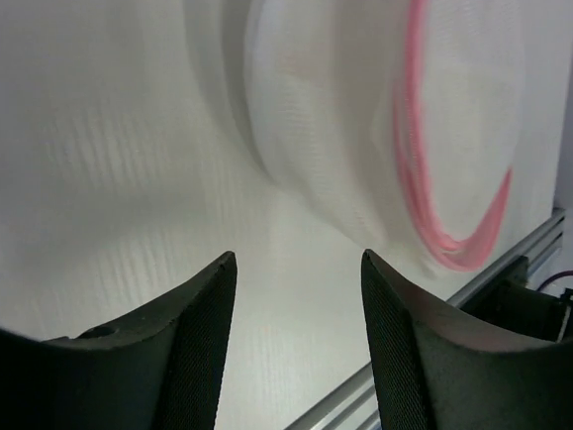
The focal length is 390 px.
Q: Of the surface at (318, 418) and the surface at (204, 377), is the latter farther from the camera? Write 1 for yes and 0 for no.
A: 0
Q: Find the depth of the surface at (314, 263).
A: It's 24.8cm away.
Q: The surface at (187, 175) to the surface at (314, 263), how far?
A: Close to 10.5cm.
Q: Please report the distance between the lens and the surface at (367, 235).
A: Roughly 27.8cm.
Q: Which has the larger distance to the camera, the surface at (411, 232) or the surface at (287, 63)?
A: Probably the surface at (411, 232).
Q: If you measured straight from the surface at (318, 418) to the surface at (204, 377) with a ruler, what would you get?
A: ~21.6cm
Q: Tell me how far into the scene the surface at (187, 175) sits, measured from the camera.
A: That's 18.0cm.
